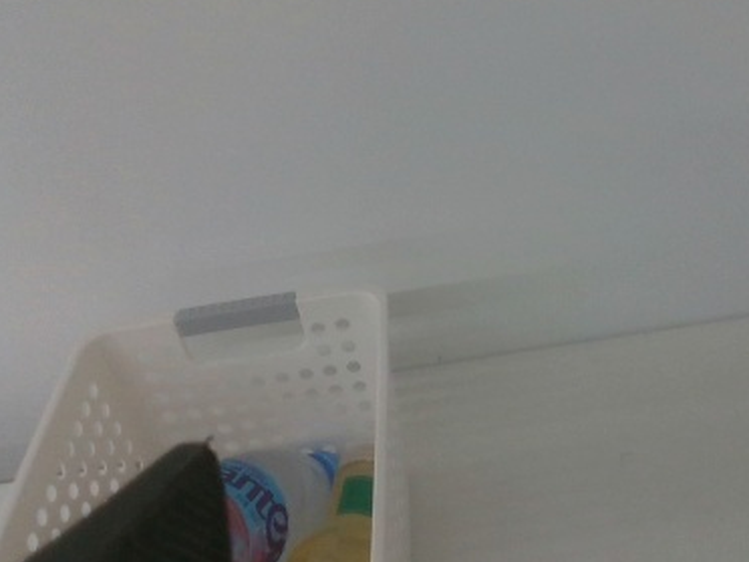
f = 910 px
need to line the fingers up with the yellow bottle at pixel (335, 560), which way, left or right? -> Left
how far forward along the gripper's pointing direction is the yellow bottle at pixel (335, 560) relative to the finger tips
Measure in m. -> ~0.321 m
State the up/down offset of the yellow bottle at pixel (335, 560) from the gripper's pointing line in the tool frame. Measure in m. -> 0.265 m down
